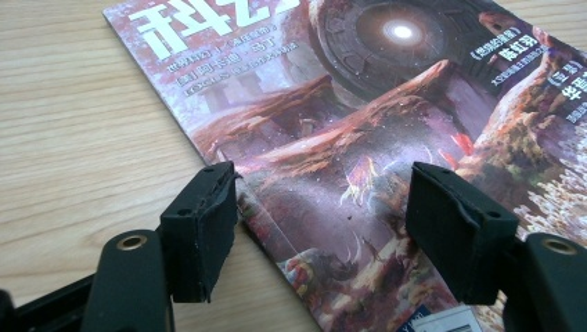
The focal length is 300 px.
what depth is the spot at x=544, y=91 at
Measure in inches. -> 5.9 in
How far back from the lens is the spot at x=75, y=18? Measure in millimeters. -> 182 mm
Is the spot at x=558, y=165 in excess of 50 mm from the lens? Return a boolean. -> true
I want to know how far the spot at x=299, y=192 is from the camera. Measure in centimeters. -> 10.8 cm
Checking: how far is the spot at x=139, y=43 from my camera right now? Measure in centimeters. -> 16.1 cm
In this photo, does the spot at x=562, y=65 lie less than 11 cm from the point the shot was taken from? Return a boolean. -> false
